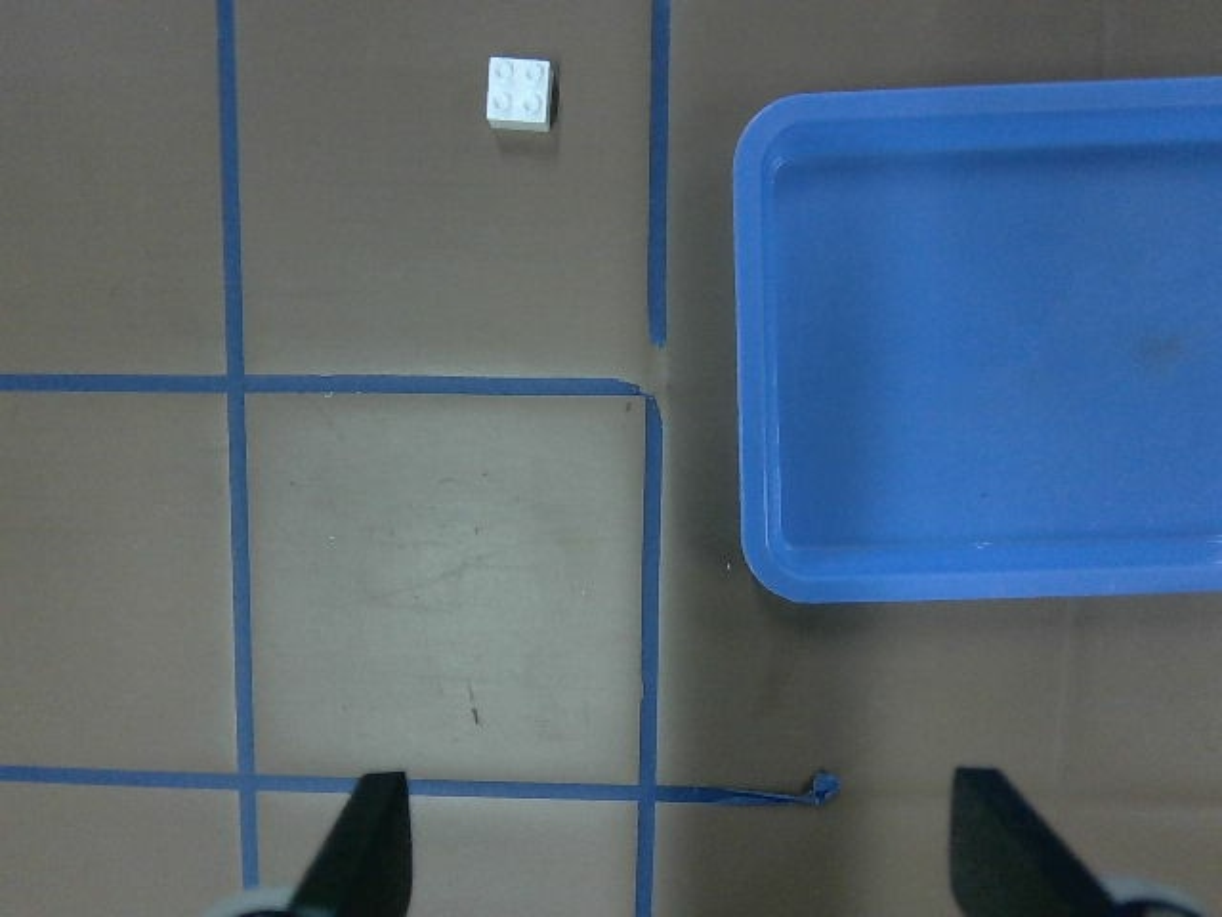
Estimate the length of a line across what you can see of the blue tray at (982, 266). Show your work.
Real span: about 26.1 cm
Opposite edges: (976, 88), (988, 594)
Apparent span = sqrt((988 - 976)^2 + (594 - 88)^2) = 506 px
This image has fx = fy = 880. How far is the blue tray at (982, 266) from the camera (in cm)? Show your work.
Distance from the camera = focal length * real span / apparent span = 880 * 26.1 / 506 = 45.4 cm
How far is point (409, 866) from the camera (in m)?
0.15
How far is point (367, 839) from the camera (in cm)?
12.2
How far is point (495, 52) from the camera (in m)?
0.48
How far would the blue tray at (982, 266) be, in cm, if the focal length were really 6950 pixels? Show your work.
Distance from the camera = focal length * real span / apparent span = 6950 * 26.1 / 506 = 358.5 cm
